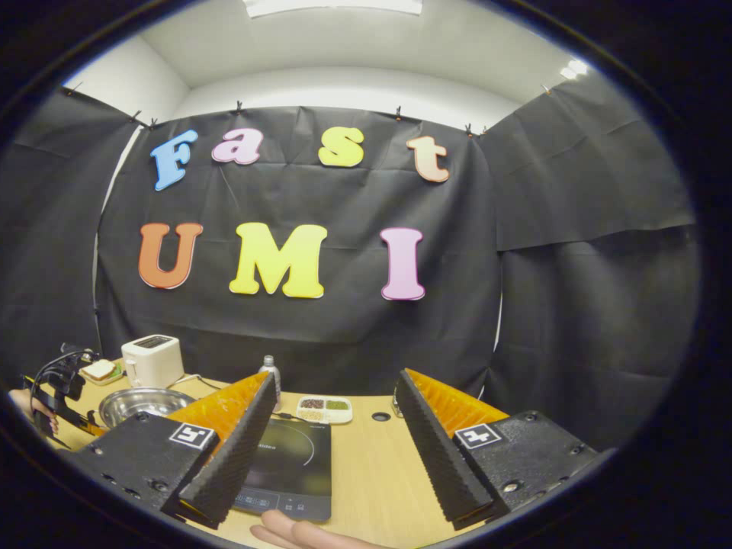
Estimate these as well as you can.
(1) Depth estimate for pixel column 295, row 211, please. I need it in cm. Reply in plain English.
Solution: Pixel column 295, row 211 lies at roughly 92.4 centimeters from the camera.
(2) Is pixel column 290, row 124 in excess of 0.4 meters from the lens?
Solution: Yes
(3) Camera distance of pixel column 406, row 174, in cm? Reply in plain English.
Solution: Along the camera's viewing axis, pixel column 406, row 174 is 99.5 centimeters out.
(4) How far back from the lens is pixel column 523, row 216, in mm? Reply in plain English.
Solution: Along the camera's viewing axis, pixel column 523, row 216 is 812 millimeters out.
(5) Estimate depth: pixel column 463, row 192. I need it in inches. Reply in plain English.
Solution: From where the picture was taken, pixel column 463, row 192 is about 39.5 inches away.
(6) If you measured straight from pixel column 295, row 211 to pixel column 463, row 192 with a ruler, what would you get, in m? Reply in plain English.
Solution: The actual distance between pixel column 295, row 211 and pixel column 463, row 192 is close to 0.743 meters.
